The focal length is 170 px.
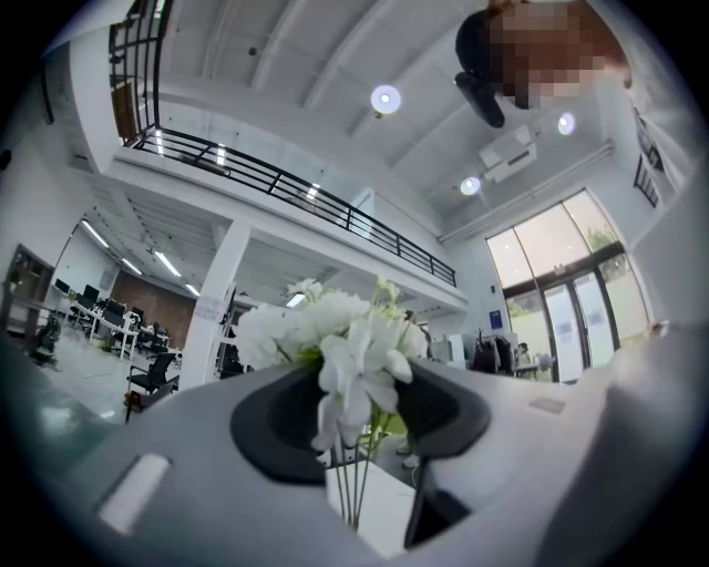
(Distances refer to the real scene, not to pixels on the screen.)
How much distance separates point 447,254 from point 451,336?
8.877 feet

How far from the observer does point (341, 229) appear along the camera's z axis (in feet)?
7.622

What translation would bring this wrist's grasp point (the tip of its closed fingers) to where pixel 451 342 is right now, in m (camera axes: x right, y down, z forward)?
(2.617, 1.725, 3.928)

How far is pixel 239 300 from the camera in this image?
1536mm

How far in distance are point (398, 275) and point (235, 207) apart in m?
2.580

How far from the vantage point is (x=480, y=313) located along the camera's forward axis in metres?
3.862

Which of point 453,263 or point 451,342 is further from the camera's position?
point 453,263

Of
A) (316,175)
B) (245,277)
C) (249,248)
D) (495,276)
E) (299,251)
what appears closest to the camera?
(299,251)

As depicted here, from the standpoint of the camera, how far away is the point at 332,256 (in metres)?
2.186

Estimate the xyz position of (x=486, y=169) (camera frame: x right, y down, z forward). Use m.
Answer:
(3.822, -3.154, 3.597)

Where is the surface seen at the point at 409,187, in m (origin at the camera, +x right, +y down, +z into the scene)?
(1.689, -2.846, 4.742)

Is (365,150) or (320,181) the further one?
(320,181)

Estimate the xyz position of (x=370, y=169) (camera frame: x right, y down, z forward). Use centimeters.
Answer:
(40.1, -289.5, 399.9)

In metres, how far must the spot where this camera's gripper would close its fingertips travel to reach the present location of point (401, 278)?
2.879

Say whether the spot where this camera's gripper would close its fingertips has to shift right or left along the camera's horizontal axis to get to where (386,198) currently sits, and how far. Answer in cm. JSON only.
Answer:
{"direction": "right", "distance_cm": 78.0}

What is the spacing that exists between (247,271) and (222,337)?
2.276 meters

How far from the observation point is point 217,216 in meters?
1.486

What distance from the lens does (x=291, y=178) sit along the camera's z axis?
2.398 metres

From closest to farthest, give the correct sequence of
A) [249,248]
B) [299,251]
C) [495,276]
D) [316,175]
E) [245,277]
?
[299,251] < [249,248] < [245,277] < [495,276] < [316,175]

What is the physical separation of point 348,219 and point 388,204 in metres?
1.906

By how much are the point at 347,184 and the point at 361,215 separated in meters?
2.558

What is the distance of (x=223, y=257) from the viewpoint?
1392mm

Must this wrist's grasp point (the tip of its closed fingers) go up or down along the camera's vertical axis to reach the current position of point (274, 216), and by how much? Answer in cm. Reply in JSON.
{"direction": "up", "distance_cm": 80.6}

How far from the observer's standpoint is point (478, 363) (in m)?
3.114

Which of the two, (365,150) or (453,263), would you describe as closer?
(365,150)

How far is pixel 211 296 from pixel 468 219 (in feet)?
21.342

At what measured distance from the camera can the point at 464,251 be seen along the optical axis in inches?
187.47
